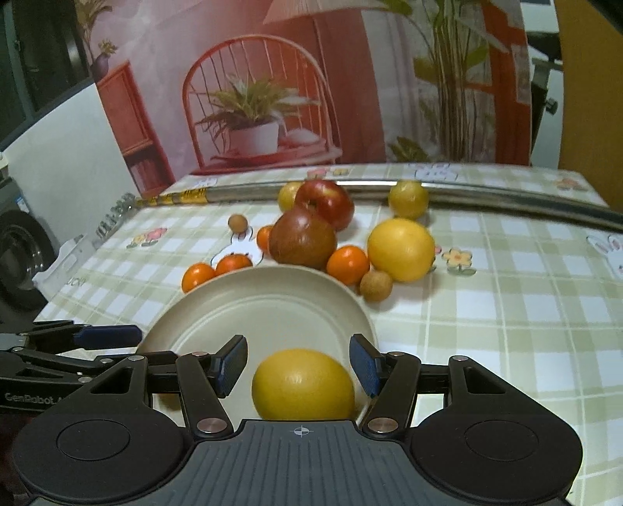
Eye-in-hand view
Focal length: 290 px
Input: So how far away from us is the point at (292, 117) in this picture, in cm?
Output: 67.7
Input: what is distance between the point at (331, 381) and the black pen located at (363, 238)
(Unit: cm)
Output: Not in view
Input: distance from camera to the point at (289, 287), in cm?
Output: 27.6
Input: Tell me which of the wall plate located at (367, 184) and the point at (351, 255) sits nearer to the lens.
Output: Can't see any wall plate
